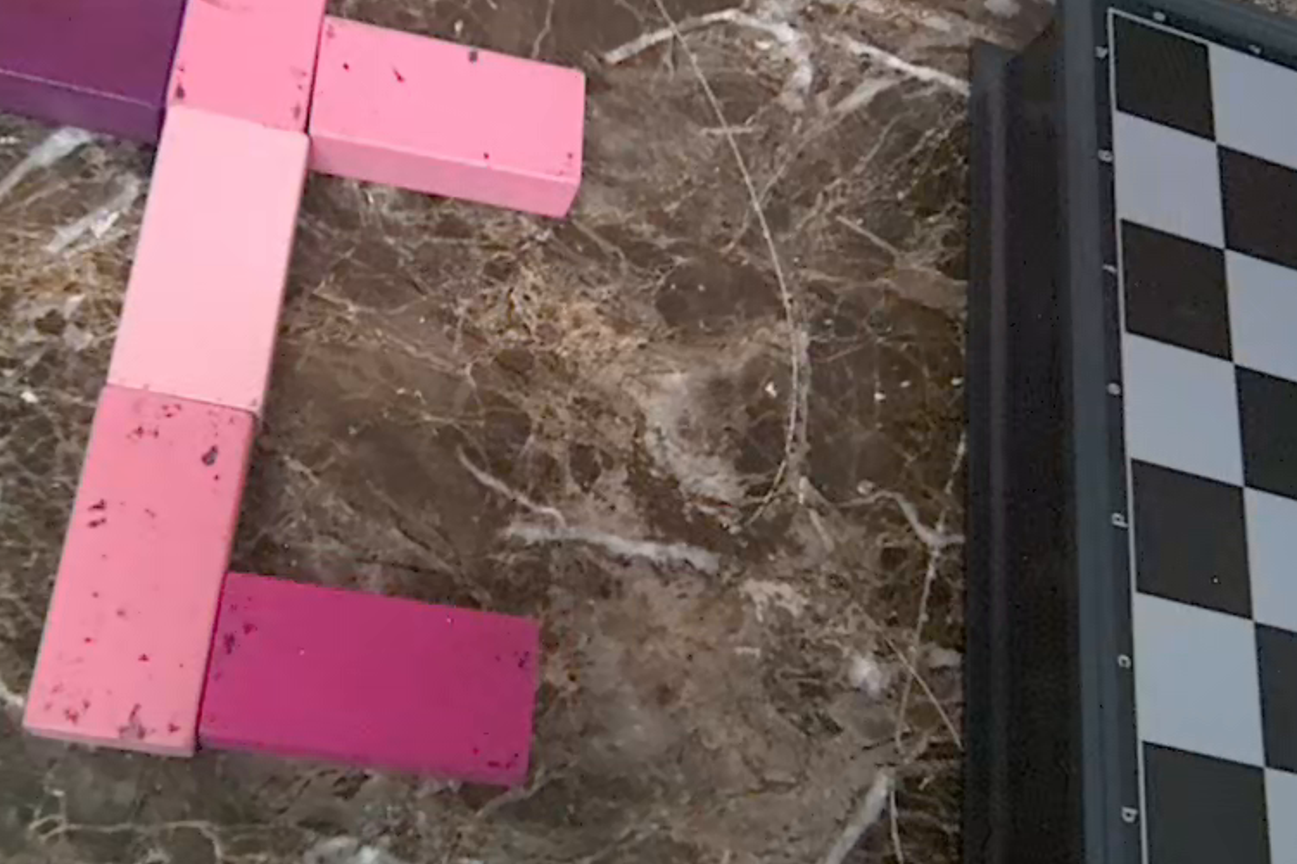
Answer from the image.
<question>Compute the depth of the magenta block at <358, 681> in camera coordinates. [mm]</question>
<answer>214 millimetres</answer>
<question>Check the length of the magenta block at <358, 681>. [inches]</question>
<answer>2.4 inches</answer>
